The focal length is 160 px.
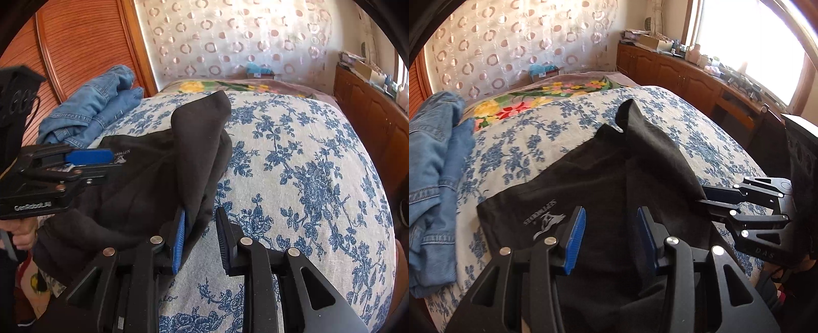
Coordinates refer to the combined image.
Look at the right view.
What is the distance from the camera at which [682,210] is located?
15.0 centimetres

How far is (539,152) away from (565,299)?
186mm

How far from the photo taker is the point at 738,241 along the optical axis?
0.086 meters

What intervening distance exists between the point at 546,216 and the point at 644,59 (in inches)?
73.47

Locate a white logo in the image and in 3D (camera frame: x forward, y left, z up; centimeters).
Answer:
[547,220], at (14.2, 6.4, -5.0)

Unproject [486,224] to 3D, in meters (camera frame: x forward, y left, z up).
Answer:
(0.123, 0.138, -0.059)

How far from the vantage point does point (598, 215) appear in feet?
0.486

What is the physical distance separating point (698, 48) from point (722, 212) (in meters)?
1.754

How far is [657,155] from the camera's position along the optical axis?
0.517 ft

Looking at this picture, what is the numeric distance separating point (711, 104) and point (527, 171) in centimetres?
137.7

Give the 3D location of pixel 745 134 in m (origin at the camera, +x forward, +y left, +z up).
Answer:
(0.961, -1.142, 0.302)

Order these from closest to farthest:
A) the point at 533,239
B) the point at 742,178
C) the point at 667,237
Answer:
the point at 667,237 < the point at 533,239 < the point at 742,178

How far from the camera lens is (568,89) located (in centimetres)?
96.6

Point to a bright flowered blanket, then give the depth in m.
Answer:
[542,95], 0.897 m

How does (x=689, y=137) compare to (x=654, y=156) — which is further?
(x=689, y=137)

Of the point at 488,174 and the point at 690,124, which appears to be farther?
the point at 690,124

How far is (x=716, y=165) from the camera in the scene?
0.223 metres

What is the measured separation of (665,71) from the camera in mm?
1285

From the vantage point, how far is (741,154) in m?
0.256
